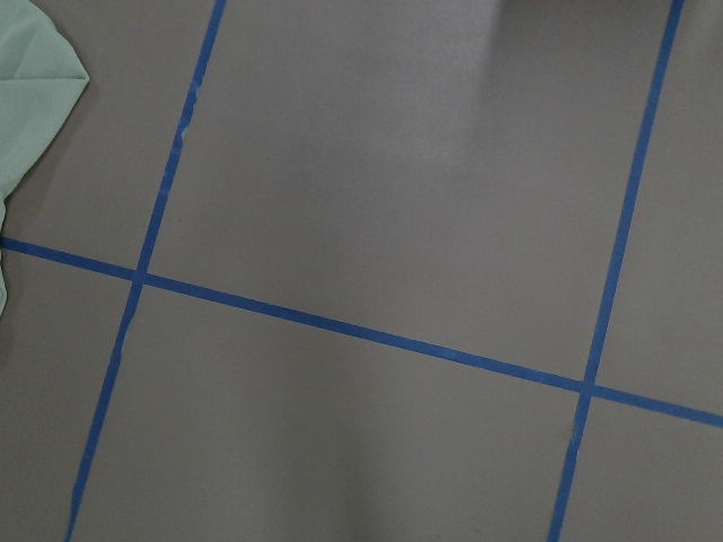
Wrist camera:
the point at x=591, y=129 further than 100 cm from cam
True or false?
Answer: false
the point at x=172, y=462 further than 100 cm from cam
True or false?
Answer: false
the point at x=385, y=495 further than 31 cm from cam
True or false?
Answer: true
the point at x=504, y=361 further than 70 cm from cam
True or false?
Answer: false
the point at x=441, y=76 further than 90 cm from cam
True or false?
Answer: false
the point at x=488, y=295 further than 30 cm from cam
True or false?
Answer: true
